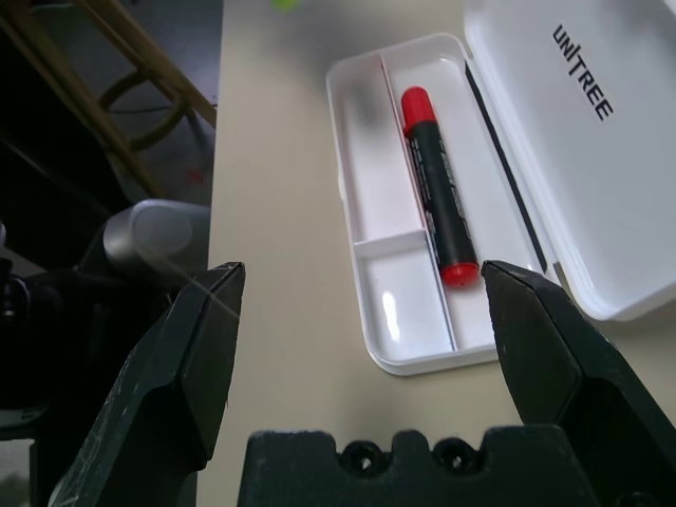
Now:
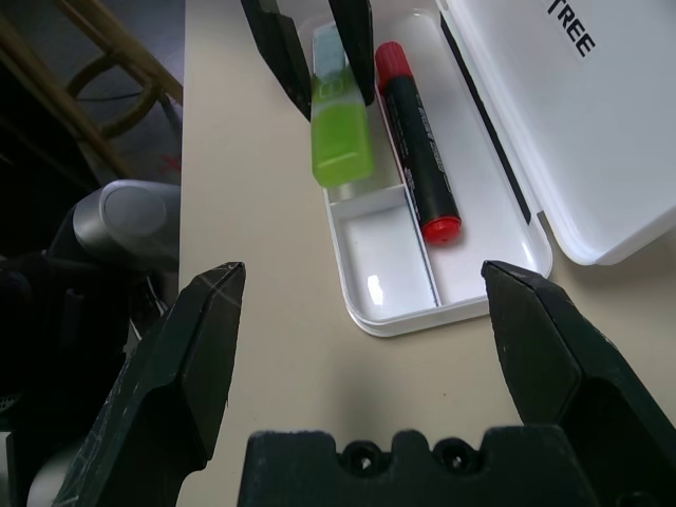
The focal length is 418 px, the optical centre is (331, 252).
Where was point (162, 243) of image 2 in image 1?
[186, 262]
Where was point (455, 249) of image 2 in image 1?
[472, 294]
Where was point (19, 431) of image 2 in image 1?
[43, 440]
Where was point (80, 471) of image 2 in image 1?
on the gripper
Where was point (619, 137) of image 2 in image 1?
[634, 202]
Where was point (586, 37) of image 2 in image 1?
[605, 102]
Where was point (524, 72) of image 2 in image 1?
[545, 126]
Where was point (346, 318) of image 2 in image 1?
[365, 355]
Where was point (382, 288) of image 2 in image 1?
[400, 328]
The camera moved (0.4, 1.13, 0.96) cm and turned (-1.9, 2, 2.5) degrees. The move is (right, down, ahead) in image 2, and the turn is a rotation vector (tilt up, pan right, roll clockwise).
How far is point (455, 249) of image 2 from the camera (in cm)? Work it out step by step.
In image 1: (472, 294)
Lens distortion: small
With the camera's turn undone = (472, 294) rotated by (1.9, -2, -2.5) degrees = (457, 274)
Shift in y = 274 − 249 = 25 px
Pixels from centre = 274 − 252 = 22 px
Depth = (focal length × move down − pixels from centre × move ahead) / shift = (418 × 1.13 − 22 × 0.96) / 25 = (472.34 − 21.12) / 25 = 451.22 / 25 = 18.0 cm
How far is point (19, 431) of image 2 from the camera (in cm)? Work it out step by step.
In image 1: (43, 440)
Lens distortion: small
With the camera's turn undone = (43, 440) rotated by (1.9, -2, -2.5) degrees = (34, 441)
Shift in x = 34 − 19 = 15 px
Pixels from centre = 34 − 331 = -297 px
Depth = (focal length × move right − pixels from centre × move ahead) / shift = (418 × 0.4 − (-297) × 0.96) / 15 = (167.2 − (-285.12)) / 15 = 452.32 / 15 = 30.2 cm
